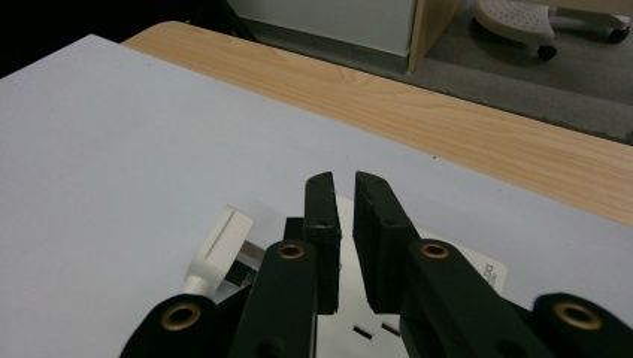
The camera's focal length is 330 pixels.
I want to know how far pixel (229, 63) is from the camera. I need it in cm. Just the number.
34.9
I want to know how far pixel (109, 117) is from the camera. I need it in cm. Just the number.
26.8
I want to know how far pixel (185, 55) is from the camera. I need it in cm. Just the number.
36.6
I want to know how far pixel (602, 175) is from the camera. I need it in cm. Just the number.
22.3
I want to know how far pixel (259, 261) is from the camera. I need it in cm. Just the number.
15.9
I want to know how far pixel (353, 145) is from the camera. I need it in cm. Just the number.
22.8
